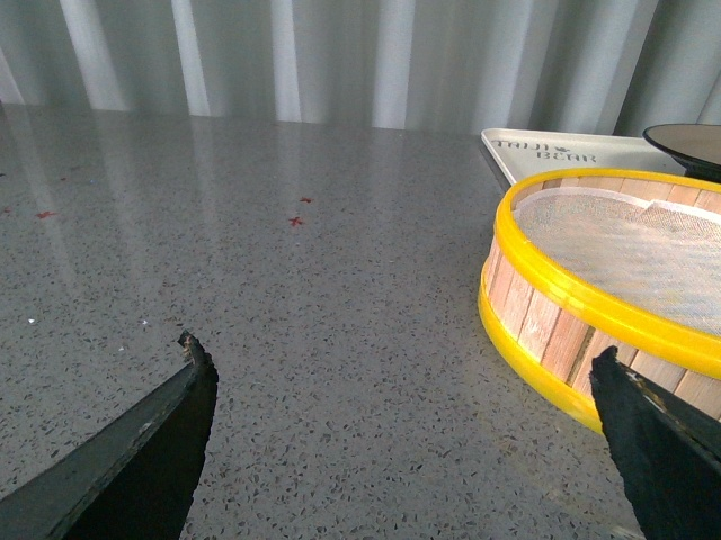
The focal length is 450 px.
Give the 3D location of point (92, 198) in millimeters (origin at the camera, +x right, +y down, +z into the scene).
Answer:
(-251, -73, 419)

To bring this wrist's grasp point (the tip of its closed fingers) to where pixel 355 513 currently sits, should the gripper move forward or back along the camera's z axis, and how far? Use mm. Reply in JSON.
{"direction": "forward", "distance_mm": 76}

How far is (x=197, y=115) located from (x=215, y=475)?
0.642 metres

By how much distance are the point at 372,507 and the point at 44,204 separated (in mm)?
401

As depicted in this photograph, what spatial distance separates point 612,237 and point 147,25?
671 millimetres

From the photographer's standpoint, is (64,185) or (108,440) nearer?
(108,440)

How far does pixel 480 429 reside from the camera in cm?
21.6

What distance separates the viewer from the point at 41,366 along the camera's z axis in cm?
23.7

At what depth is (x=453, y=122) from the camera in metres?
0.696

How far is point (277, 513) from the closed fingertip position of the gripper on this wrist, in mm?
112

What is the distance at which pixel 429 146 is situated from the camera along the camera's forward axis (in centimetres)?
61.9

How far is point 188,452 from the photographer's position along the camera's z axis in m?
0.085

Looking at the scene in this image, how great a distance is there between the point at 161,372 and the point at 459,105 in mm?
603

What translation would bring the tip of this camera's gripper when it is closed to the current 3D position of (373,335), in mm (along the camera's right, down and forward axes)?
(-1, 14, 169)

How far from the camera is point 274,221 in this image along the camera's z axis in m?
0.395

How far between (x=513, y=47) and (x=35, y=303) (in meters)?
0.626

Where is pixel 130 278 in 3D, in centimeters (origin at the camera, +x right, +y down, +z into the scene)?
(-16.0, 0.1, 31.0)

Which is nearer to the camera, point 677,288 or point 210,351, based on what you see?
point 210,351

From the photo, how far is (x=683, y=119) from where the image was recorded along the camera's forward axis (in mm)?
656

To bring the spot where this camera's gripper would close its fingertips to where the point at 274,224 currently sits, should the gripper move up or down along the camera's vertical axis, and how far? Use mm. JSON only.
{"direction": "up", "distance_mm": 67}

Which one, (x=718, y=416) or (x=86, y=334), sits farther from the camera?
(x=86, y=334)

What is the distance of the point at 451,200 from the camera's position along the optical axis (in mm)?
453

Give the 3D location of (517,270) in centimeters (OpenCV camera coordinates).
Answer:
(8.2, -0.3, 23.5)

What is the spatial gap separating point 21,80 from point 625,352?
0.865m

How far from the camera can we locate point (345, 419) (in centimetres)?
21.7

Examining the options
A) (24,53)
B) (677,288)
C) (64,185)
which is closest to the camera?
(677,288)

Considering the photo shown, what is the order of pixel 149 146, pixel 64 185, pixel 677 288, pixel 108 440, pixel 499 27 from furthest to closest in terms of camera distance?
1. pixel 499 27
2. pixel 149 146
3. pixel 64 185
4. pixel 677 288
5. pixel 108 440
